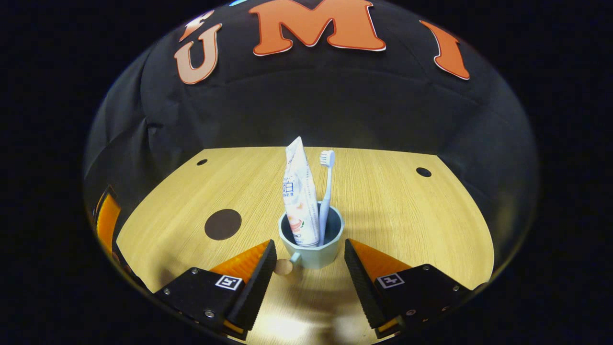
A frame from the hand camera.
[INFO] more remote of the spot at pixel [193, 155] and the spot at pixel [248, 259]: spot at pixel [193, 155]
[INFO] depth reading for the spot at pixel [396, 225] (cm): 25.9
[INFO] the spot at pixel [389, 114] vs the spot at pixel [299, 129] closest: spot at pixel [389, 114]
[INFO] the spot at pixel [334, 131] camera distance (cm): 47.2
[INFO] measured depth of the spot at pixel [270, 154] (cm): 53.0
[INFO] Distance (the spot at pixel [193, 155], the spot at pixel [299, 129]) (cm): 57.8
